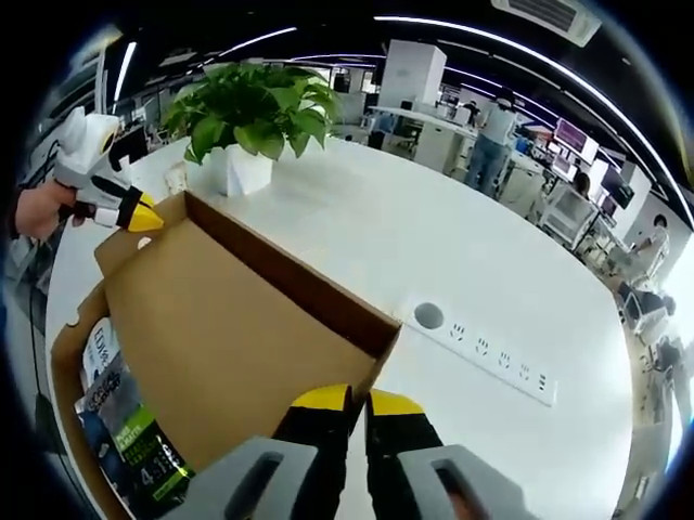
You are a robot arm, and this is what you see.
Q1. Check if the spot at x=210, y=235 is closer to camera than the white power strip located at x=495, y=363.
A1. yes

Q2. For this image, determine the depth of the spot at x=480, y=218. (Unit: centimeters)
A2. approximately 51.6 cm

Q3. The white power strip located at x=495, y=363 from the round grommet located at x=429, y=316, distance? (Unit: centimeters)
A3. approximately 11.4 cm

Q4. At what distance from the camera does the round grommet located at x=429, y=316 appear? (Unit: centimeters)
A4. approximately 29.0 cm

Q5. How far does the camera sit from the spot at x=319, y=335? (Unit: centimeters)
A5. approximately 16.3 cm

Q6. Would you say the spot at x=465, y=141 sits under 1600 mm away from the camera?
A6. no

